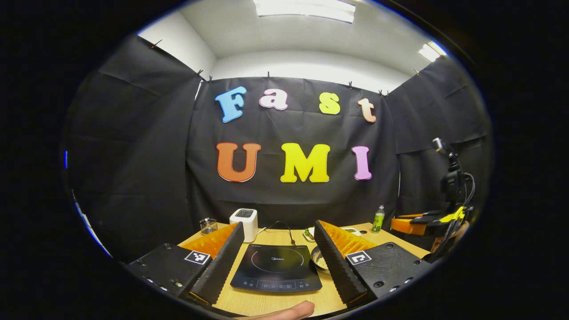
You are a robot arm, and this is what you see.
The range from the camera to the cooktop seen at x=276, y=269 is 34.8 cm.
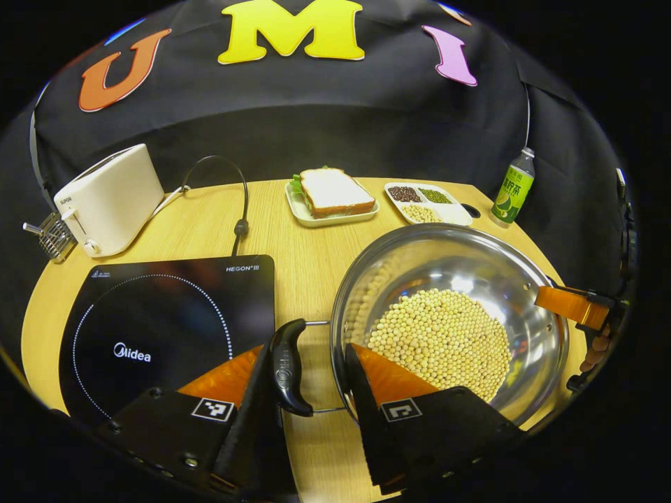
The range from the camera to point x=235, y=399 is 7.0 cm.
